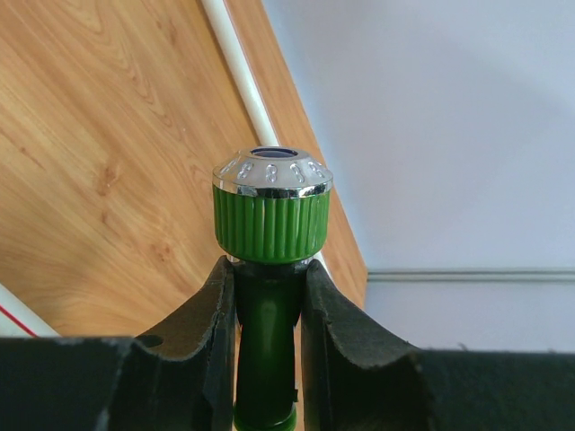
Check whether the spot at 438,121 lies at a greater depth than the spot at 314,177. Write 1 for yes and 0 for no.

1

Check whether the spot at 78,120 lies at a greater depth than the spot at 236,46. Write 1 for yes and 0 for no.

0

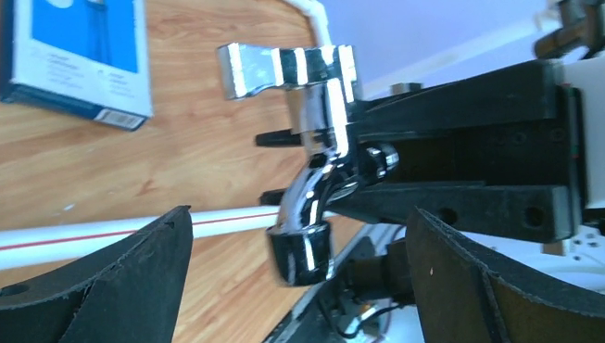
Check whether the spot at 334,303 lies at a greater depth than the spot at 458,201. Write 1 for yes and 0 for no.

1

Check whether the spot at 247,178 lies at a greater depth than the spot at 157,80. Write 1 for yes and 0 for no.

1

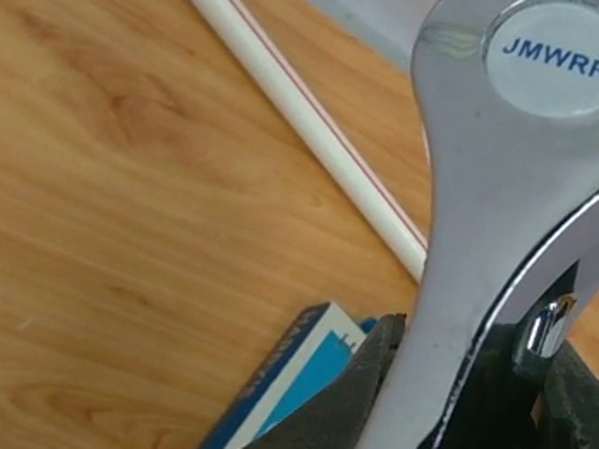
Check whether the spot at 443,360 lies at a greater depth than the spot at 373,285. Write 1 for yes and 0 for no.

0

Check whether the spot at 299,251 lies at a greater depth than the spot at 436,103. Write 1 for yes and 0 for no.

1

